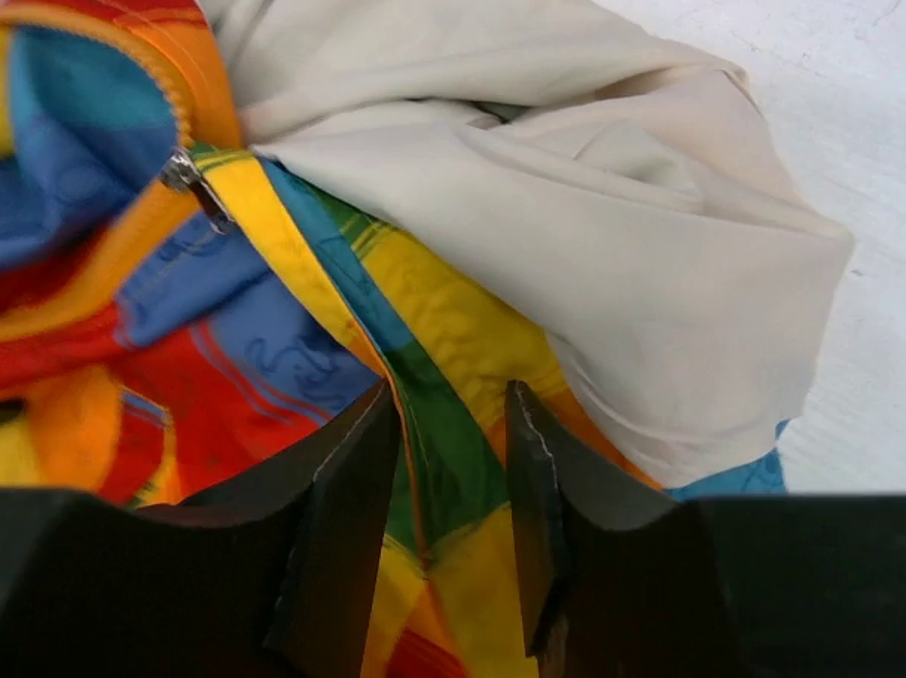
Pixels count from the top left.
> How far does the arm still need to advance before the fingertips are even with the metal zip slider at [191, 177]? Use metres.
approx. 0.035 m
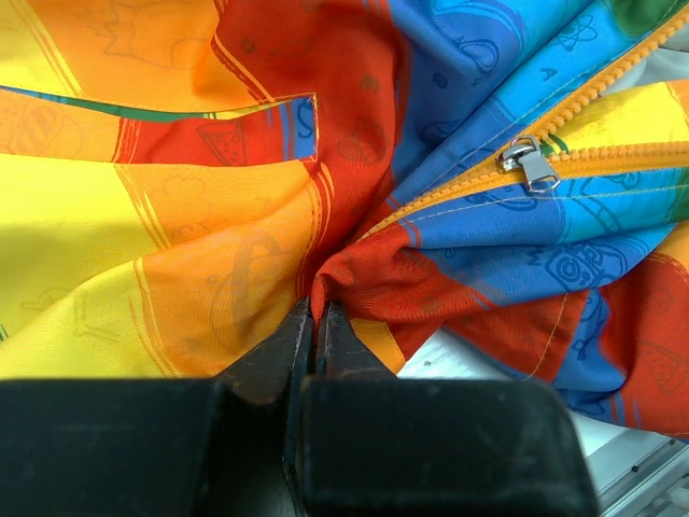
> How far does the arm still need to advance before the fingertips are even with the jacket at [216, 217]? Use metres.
approx. 0.020 m
